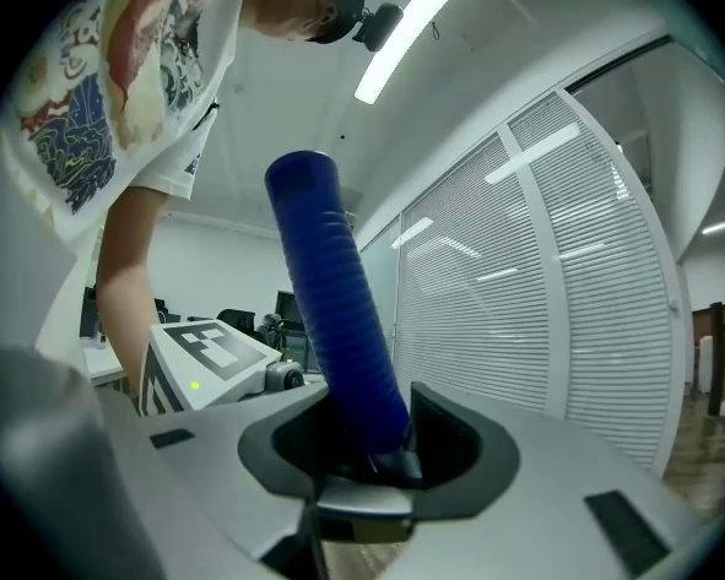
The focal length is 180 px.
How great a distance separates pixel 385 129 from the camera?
84.25 inches

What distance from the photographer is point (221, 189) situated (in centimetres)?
322.1

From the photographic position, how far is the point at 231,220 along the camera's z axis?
334.9 cm

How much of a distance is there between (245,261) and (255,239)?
0.499 metres

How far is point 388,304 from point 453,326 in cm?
91.4

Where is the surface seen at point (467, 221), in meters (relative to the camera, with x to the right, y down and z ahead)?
(0.735, -0.491, 1.140)

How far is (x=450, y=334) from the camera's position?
1086mm

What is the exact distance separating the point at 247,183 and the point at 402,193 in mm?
3342

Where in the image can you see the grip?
(337,334)

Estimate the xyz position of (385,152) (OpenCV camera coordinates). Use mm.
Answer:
(335, -2198, 2551)

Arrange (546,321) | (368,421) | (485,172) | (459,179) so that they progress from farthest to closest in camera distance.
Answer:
1. (459,179)
2. (485,172)
3. (546,321)
4. (368,421)

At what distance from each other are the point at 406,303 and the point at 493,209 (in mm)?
1033

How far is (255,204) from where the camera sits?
139.38 inches

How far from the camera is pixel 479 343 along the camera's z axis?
0.871 meters

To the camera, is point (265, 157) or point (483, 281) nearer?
point (483, 281)

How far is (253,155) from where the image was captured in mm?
2646

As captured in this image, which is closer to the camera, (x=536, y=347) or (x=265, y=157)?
(x=536, y=347)

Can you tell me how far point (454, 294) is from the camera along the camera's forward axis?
1.134 metres
